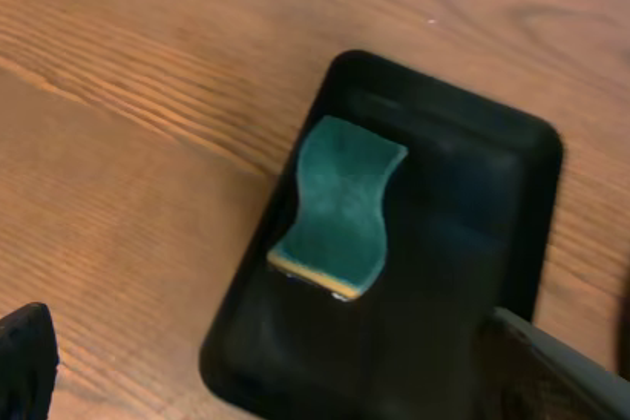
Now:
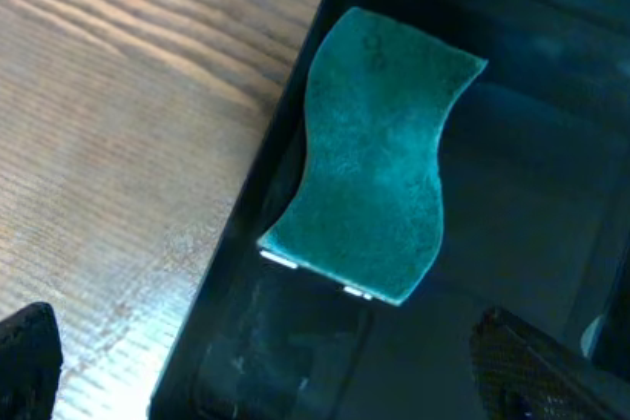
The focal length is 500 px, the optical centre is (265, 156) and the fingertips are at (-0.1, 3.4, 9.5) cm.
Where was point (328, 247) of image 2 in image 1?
[314, 255]
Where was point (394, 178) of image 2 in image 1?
[355, 214]
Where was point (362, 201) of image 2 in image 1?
[335, 228]
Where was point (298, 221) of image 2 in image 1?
[294, 239]
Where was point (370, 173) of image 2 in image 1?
[339, 212]
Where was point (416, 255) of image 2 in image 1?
[369, 260]
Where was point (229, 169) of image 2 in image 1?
[246, 215]
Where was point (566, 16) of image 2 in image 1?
[454, 129]
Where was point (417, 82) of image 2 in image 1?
[366, 159]
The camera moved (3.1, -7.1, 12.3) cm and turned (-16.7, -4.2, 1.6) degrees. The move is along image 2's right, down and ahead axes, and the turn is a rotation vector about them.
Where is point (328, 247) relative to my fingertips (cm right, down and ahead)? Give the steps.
Match in image 1: (314, 255)
Lens distortion: small
Corrected for the turn = (314, 255) rotated by (16.7, 4.2, -1.6) degrees = (351, 106)
Shift in y = 106 - 247 = -141 px
Pixels from centre = 106 - 156 = -50 px
Depth = (focal length · move down - pixels from centre · move ahead) / shift = (500 · (-7.1) - (-50) · 12.3) / (-141) = (-3550 - (-615)) / (-141) = -2935 / (-141) = 20.8 cm
Right of the camera = (x - centre x) · depth / focal length = (328 - 265) · 20.8 / 500 = 2.6 cm
Down from the camera = (y - centre y) · depth / focal length = (247 - 156) · 20.8 / 500 = 3.8 cm
Offset = (right, down, depth) - fingertips = (2.6, 3.8, 20.8) - (-0.1, 3.4, 9.5) = (2.7, 0.4, 11.3) cm
Would the fingertips close on that exact spot? no
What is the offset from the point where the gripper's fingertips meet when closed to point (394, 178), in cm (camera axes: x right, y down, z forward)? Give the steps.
Match in image 1: (355, 214)
Lens distortion: small
Corrected for the turn = (355, 214) rotated by (16.7, 4.2, -1.6) degrees = (394, 64)
Shift in y = 64 - 178 = -114 px
Pixels from centre = 64 - 156 = -92 px
Depth = (focal length · move down - pixels from centre · move ahead) / shift = (500 · (-7.1) - (-92) · 12.3) / (-114) = (-3550 - (-1131.6)) / (-114) = -2418.4 / (-114) = 21.2 cm
Right of the camera = (x - centre x) · depth / focal length = (394 - 265) · 21.2 / 500 = 5.5 cm
Down from the camera = (y - centre y) · depth / focal length = (178 - 156) · 21.2 / 500 = 0.9 cm
Offset = (right, down, depth) - fingertips = (5.5, 0.9, 21.2) - (-0.1, 3.4, 9.5) = (5.6, -2.5, 11.7) cm
Would the fingertips close on that exact spot? no
